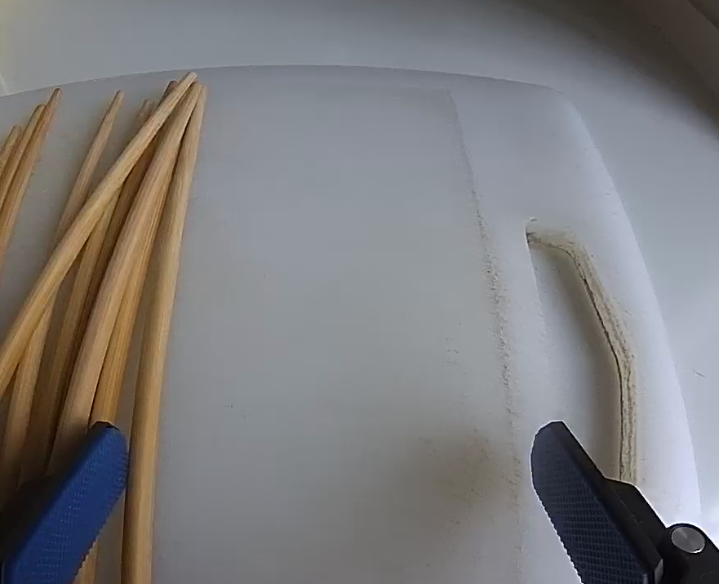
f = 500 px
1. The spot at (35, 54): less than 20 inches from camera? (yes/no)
Yes.
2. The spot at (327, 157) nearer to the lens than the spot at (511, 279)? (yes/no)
No.
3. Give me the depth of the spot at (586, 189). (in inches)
6.9
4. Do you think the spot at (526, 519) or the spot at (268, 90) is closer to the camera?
spot at (526, 519)
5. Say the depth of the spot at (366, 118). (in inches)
7.4
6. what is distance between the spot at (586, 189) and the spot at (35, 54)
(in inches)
12.6
